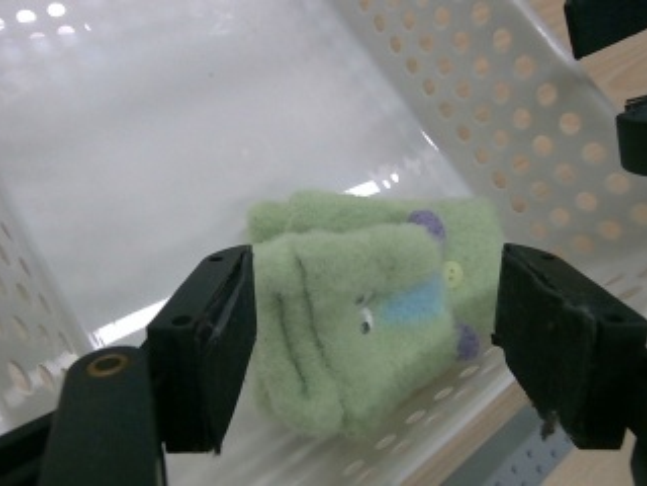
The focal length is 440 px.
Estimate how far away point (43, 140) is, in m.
0.189
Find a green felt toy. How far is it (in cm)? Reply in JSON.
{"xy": [377, 268], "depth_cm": 14.8}
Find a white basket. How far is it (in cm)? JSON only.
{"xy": [122, 116], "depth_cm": 20.1}
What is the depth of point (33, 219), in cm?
17.7
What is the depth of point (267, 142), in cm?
21.6
